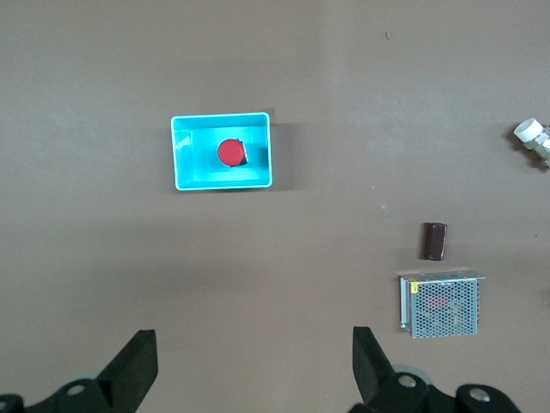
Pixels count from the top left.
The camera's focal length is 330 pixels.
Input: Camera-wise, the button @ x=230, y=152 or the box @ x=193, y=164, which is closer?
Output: button
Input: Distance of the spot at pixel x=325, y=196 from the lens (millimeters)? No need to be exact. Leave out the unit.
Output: 563
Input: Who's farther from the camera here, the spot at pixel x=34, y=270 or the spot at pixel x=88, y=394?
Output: spot at pixel x=34, y=270
